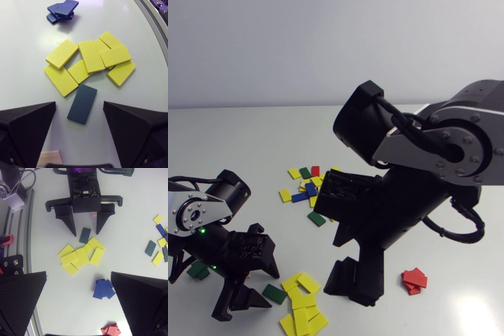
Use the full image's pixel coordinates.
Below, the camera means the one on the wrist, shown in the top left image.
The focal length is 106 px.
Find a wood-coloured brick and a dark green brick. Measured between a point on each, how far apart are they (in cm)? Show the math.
Wood-coloured brick: pixel (50, 158), depth ≈ 9.2 cm
Dark green brick: pixel (82, 103), depth ≈ 11.4 cm
Gap in the image plane ≈ 7.4 cm
Depth gap = 11.4 − 9.2 = 2.2 cm
Straight-line distance = √(gap in the image plane² + depth gap²) = √(7.4² + 2.2²) = 7.7 cm
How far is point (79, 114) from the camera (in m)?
0.11
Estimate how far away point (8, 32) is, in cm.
14.3
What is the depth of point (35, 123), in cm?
7.1
